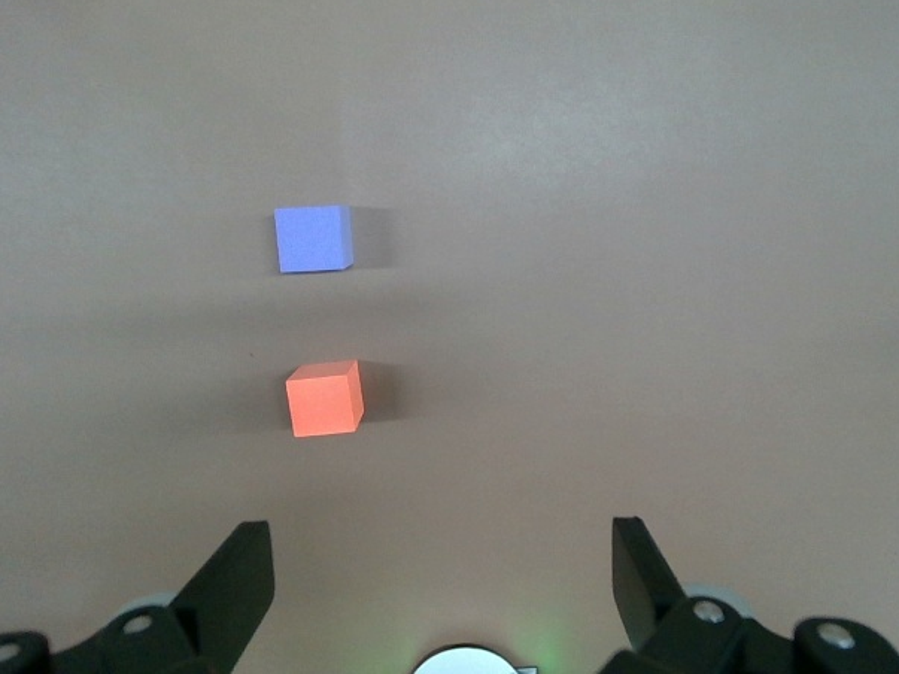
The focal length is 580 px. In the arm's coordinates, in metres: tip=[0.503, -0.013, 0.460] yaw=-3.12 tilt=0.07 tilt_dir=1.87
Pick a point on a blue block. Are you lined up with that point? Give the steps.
Blue block: at (313, 233)
Going straight down, the gripper lands at: (457, 294)
Error right in the picture ≈ -0.134 m
Error up in the picture ≈ 0.070 m
Picture right, in the arm's axes = (cos(yaw), sin(yaw)) = (cos(-3.12), sin(-3.12)) = (-1.000, -0.022)
Picture up, in the arm's axes = (-sin(yaw), cos(yaw)) = (0.022, -1.000)
Move = error right · picture right + error up · picture up = -0.134 · (-1.000, -0.022) + 0.070 · (0.022, -1.000) = (0.136, -0.067) m
Goal = tip + move = (0.503, -0.013) + (0.136, -0.067) = (0.639, -0.080) m
Distance to move = √(0.136² + (-0.067)²) = 0.152 m
Lined up (within 0.02 m)? 0.152 ≥ 0.02, so no
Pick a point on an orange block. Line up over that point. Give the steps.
Orange block: at (325, 404)
Going straight down, the gripper lands at: (457, 294)
Error right in the picture ≈ -0.133 m
Error up in the picture ≈ -0.100 m
Picture right, in the arm's axes = (cos(yaw), sin(yaw)) = (cos(-3.12), sin(-3.12)) = (-1.000, -0.022)
Picture up, in the arm's axes = (-sin(yaw), cos(yaw)) = (0.022, -1.000)
Move = error right · picture right + error up · picture up = -0.133 · (-1.000, -0.022) + (-0.100) · (0.022, -1.000) = (0.131, 0.103) m
Goal = tip + move = (0.503, -0.013) + (0.131, 0.103) = (0.634, 0.090) m
Distance to move = √(0.131² + 0.103²) = 0.167 m
Lined up to begin with (within 0.02 m)? 0.167 ≥ 0.02, so no
